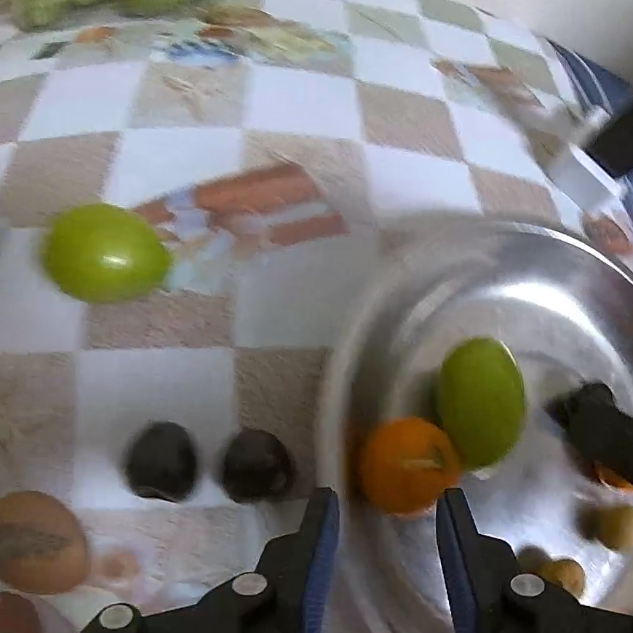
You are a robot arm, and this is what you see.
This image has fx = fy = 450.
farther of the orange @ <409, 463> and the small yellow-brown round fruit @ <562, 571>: small yellow-brown round fruit
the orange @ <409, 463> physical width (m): 0.04
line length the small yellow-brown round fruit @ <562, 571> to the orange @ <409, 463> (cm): 9
